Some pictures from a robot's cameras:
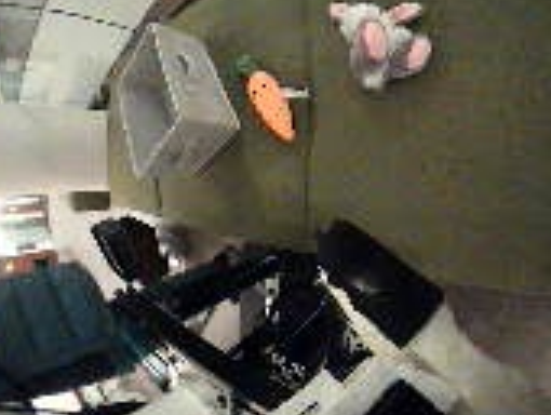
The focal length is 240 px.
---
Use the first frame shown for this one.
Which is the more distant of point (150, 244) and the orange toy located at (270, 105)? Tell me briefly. point (150, 244)
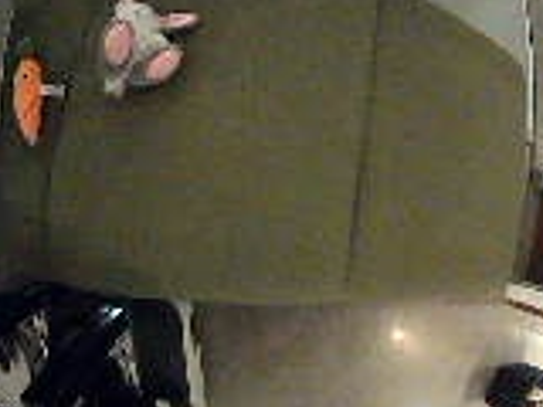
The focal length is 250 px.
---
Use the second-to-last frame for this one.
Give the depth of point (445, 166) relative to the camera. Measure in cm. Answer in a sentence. Point (445, 166) sits about 34.0 cm away.
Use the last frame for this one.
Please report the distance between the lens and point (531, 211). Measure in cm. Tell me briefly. Maybe 109.6 cm.
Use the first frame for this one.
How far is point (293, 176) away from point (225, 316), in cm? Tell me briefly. About 115.3 cm.
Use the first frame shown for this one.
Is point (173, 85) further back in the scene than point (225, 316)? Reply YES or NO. NO
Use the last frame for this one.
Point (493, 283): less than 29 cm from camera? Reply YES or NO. NO
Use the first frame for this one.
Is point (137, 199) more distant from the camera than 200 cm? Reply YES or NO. NO
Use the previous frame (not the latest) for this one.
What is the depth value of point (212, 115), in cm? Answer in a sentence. It's roughly 48.0 cm from the lens.
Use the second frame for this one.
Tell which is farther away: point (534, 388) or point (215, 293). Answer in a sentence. I think point (534, 388).
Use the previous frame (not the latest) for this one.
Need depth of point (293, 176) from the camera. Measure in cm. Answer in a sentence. It's about 49.8 cm away.
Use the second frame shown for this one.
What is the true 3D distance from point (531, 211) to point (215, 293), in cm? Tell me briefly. 190.9 cm
